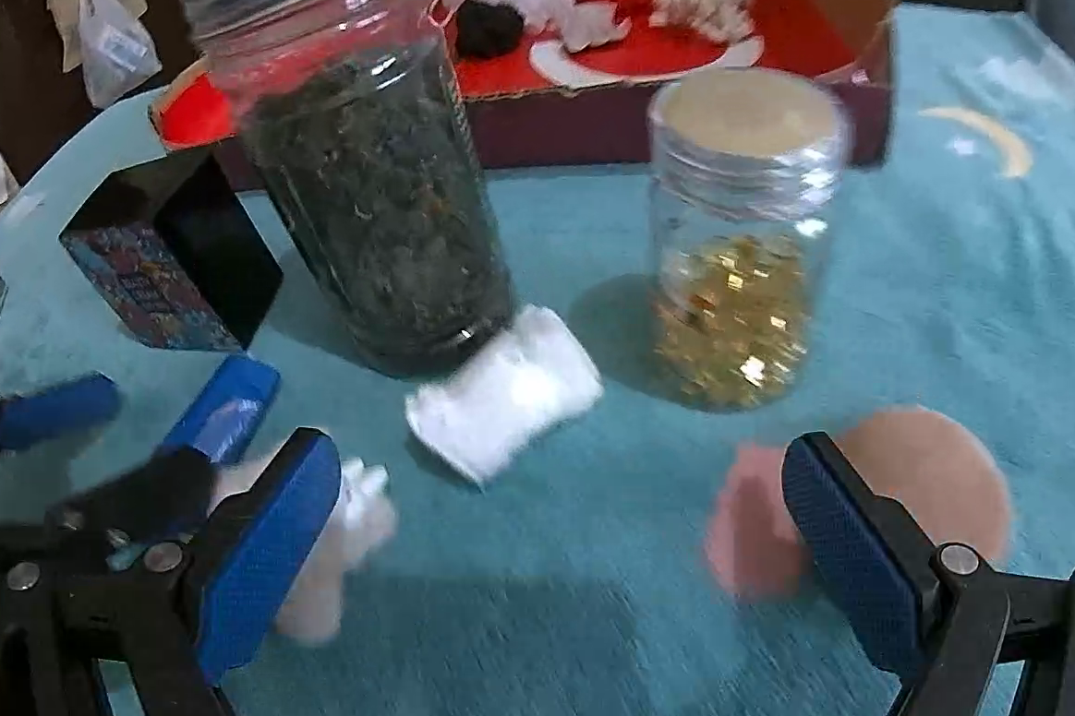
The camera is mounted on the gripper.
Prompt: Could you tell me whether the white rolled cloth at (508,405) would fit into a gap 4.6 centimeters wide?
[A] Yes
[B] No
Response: A

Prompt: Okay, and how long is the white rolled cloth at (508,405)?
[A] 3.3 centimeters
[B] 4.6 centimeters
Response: B

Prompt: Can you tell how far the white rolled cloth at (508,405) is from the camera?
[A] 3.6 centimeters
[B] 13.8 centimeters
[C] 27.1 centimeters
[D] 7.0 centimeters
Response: B

